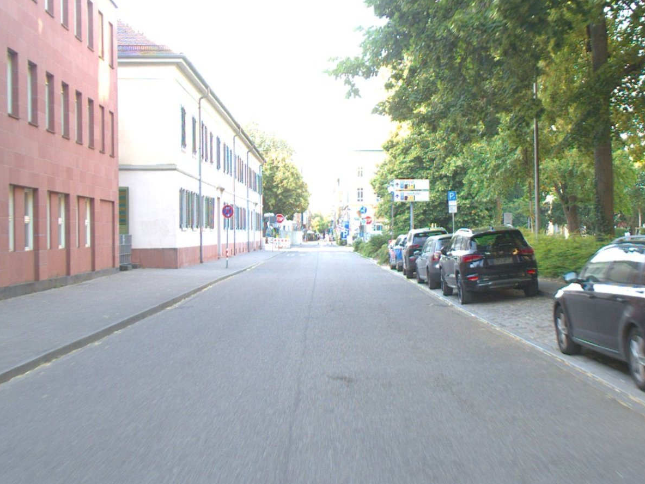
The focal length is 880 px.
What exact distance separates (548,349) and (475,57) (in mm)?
11055

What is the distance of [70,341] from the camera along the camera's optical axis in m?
12.7

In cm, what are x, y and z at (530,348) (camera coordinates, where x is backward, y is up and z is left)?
(-1191, -139, -284)

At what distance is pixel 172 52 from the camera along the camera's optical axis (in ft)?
120

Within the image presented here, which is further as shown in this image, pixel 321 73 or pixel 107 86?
pixel 107 86

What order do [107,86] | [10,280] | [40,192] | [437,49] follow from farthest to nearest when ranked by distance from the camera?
[107,86] > [40,192] > [10,280] > [437,49]

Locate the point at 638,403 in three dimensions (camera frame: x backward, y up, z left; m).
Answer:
(-8.09, -1.43, -2.95)

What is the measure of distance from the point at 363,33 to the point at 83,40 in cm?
1215

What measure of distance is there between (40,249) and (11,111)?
3.54 m

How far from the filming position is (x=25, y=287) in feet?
70.9

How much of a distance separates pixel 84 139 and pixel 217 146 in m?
23.0

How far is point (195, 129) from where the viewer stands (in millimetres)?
42157

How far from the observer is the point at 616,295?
30.6 ft

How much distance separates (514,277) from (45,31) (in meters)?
13.7

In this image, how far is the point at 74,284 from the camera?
1022 inches

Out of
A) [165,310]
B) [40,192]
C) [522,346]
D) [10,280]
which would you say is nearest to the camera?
[522,346]

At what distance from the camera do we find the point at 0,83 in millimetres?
20194

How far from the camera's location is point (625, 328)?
30.0 ft

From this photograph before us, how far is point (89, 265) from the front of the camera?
2832 centimetres

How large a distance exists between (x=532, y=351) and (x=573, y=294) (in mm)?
1049

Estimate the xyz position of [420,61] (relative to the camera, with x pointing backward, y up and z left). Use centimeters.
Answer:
(-1910, 376, -215)

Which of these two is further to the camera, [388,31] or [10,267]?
[10,267]

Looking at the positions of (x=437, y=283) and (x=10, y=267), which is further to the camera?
(x=437, y=283)
